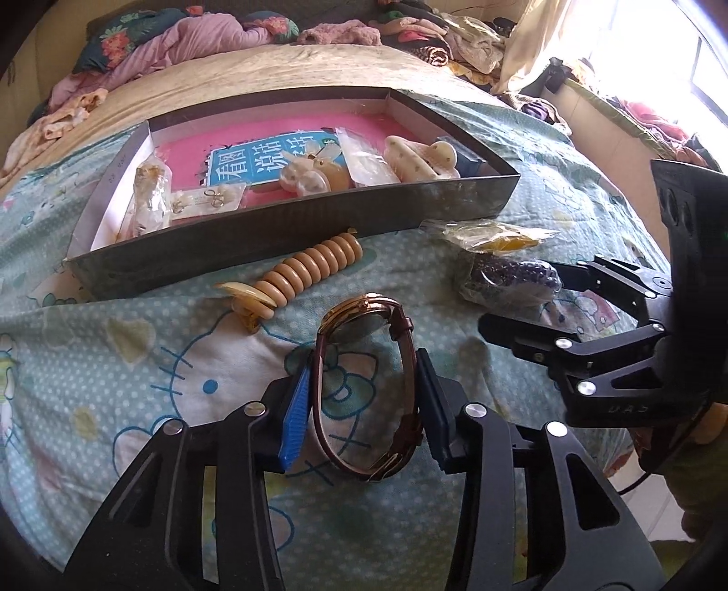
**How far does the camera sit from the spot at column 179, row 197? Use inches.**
6 inches

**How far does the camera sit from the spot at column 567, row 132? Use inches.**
41 inches

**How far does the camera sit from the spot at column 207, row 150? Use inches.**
8 inches

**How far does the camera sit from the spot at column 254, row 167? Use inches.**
8 inches

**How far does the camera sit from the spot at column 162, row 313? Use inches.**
4 inches

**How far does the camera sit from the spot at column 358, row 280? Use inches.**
6 inches

